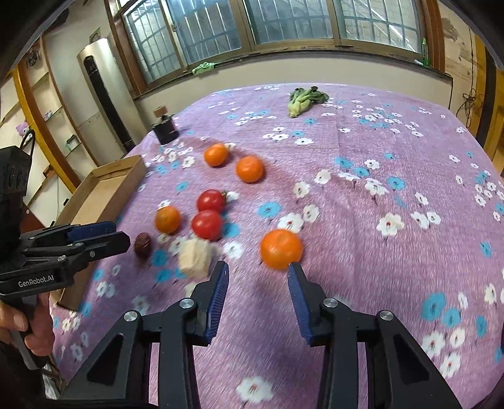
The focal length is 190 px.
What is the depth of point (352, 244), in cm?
13.5
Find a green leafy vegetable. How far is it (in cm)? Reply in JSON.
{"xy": [301, 98], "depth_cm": 35.5}
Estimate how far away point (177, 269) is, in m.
0.18
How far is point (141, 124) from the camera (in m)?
1.62
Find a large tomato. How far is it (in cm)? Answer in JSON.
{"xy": [207, 223], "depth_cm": 17.9}
